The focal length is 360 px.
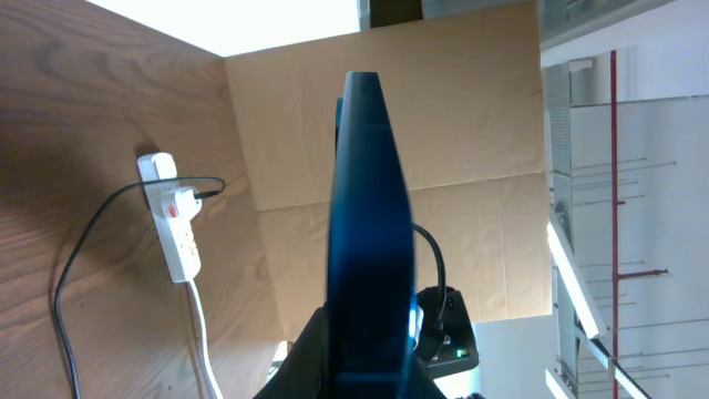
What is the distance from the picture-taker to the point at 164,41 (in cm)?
64.9

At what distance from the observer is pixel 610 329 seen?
3096mm

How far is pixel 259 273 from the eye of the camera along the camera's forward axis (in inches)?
37.55

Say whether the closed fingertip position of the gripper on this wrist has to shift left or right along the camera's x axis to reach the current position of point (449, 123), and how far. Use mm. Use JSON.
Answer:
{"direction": "right", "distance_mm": 226}

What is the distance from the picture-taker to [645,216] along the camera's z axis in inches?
112.60

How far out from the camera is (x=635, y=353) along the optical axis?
311.7 centimetres

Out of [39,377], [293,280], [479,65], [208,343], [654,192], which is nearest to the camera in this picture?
[39,377]

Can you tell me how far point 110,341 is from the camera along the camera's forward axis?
430 mm

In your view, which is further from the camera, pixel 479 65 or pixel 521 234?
pixel 521 234

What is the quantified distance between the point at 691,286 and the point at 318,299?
344.9 centimetres

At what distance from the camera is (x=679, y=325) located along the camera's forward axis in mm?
3012

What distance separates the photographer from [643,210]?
2.850 meters

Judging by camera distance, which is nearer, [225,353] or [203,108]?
[225,353]

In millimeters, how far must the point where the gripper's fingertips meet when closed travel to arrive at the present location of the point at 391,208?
48

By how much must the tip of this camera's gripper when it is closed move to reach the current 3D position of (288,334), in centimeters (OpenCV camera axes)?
(-20.5, 36.8, 97.9)

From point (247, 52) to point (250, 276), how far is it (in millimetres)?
561

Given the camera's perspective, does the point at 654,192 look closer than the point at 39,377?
No

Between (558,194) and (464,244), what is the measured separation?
2.555 meters

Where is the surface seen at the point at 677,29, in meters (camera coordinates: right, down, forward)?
(2.029, -1.082, 2.264)

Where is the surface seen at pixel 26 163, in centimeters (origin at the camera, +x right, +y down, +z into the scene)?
(-33.3, -3.7, 35.8)

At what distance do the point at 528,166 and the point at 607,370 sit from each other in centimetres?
348.2

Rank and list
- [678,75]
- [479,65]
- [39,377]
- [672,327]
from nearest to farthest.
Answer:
[39,377], [479,65], [678,75], [672,327]

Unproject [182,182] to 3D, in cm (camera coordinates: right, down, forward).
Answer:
(-31.1, -3.1, 63.6)

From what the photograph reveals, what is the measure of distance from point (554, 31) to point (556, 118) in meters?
0.718

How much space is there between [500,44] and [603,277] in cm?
299.8

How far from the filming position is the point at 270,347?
96.1cm

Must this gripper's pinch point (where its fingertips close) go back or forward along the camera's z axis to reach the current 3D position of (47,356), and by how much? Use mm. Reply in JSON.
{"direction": "forward", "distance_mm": 256}
